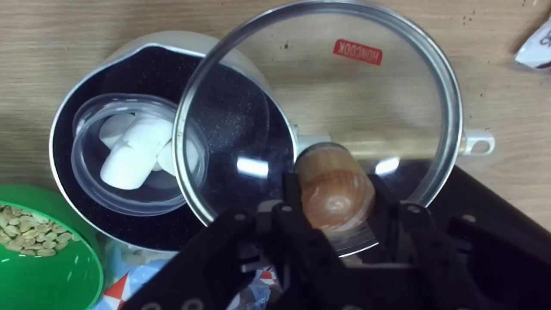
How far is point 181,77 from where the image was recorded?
0.794ft

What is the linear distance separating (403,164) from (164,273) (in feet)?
0.533

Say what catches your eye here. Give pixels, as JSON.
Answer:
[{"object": "pot", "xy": [155, 63]}]

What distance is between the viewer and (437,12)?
0.280m

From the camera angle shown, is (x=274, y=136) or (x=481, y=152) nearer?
(x=274, y=136)

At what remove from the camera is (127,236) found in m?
0.246

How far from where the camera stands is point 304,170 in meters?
0.158

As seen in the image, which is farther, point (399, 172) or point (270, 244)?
point (399, 172)

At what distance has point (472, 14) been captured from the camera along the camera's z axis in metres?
0.286

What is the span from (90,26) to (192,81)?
129 millimetres

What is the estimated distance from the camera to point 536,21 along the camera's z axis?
30.1 cm

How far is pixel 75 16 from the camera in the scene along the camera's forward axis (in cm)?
23.3

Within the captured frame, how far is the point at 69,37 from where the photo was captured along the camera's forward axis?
0.782 feet

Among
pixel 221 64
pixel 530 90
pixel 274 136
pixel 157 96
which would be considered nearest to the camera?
pixel 221 64

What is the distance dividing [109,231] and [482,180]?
416 mm

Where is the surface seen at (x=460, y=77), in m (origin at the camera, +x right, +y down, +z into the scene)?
(0.185, -0.077, 0.317)

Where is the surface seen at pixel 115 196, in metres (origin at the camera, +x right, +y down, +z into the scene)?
(-0.121, 0.031, 0.239)

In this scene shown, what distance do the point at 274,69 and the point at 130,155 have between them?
13.9 centimetres
